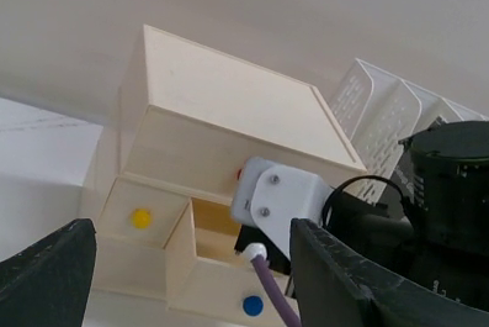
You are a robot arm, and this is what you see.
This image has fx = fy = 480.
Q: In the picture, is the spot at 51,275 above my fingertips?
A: No
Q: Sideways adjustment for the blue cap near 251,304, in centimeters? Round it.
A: Right 5 cm
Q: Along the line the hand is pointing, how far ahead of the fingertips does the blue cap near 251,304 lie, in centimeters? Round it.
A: 10 cm
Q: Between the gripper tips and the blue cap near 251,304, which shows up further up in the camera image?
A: The gripper tips
